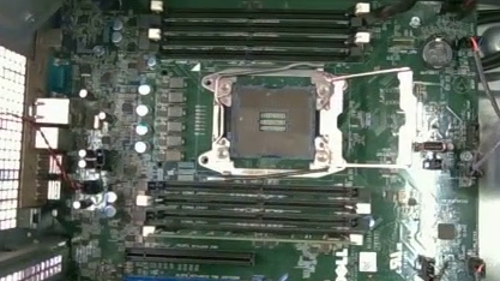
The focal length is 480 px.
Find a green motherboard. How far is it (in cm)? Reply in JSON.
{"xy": [266, 141], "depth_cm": 32.8}
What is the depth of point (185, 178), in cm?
33.2
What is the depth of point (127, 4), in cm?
34.4
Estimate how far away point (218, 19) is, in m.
0.34
